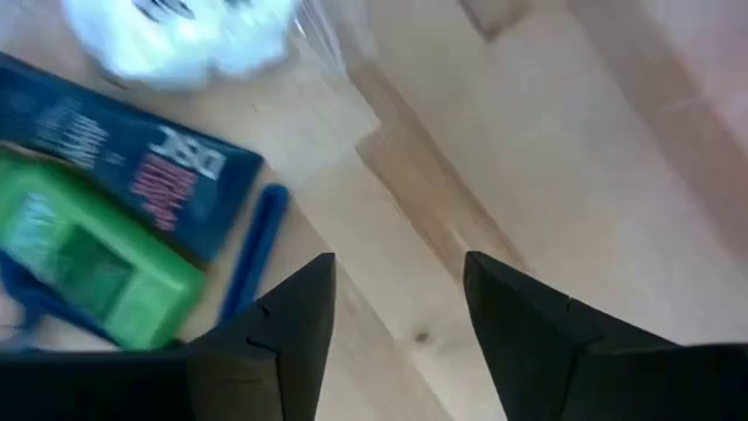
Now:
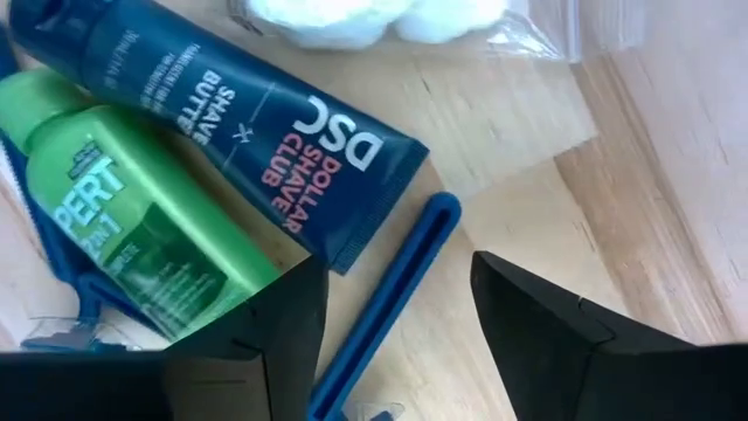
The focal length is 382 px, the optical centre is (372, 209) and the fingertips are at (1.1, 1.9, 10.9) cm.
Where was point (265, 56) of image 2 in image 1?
[128, 100]
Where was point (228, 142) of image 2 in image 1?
[107, 167]
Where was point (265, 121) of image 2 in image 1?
[130, 148]
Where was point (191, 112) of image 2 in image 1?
[74, 147]
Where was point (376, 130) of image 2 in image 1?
[219, 147]
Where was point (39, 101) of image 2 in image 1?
out of view
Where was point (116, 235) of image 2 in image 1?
[51, 253]
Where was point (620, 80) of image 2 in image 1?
[384, 80]
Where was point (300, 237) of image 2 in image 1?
[172, 234]
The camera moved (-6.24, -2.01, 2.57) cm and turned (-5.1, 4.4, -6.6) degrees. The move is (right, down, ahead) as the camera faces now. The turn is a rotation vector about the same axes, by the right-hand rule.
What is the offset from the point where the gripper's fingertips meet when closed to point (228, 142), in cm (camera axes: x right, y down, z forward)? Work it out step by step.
Same point in image 1: (107, 167)
Lens distortion: small
With the camera's turn undone = (107, 167) rotated by (5.1, -4.4, 6.6) degrees = (65, 94)
Disparity in x = 65 - 228 = -163 px
Pixels from centre = 65 - 372 = -307 px
Depth = (focal length * move right - pixels from centre * move ahead) / disparity = (382 * (-6.24) - (-307) * 2.57) / (-163) = (-2383.68 - (-788.99)) / (-163) = -1594.69 / (-163) = 9.8 cm
Right of the camera = (x - centre x) * depth / focal length = (228 - 372) * 9.8 / 382 = -3.7 cm
Down from the camera = (y - centre y) * depth / focal length = (142 - 209) * 9.8 / 382 = -1.7 cm
Offset = (right, down, depth) - fingertips = (-3.7, -1.7, 9.8) - (1.1, 1.9, 10.9) = (-4.8, -3.6, -1.1) cm
Between the fingers? no
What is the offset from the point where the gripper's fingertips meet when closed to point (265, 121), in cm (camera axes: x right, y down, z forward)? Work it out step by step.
Same point in image 1: (130, 148)
Lens distortion: small
With the camera's turn undone = (130, 148) rotated by (5.1, -4.4, 6.6) degrees = (92, 77)
Disparity in x = 92 - 265 = -173 px
Pixels from centre = 92 - 372 = -280 px
Depth = (focal length * move right - pixels from centre * move ahead) / disparity = (382 * (-6.24) - (-280) * 2.57) / (-173) = (-2383.68 - (-719.6)) / (-173) = -1664.08 / (-173) = 9.6 cm
Right of the camera = (x - centre x) * depth / focal length = (265 - 372) * 9.6 / 382 = -2.7 cm
Down from the camera = (y - centre y) * depth / focal length = (121 - 209) * 9.6 / 382 = -2.2 cm
Offset = (right, down, depth) - fingertips = (-2.7, -2.2, 9.6) - (1.1, 1.9, 10.9) = (-3.8, -4.1, -1.3) cm
Between the fingers? no
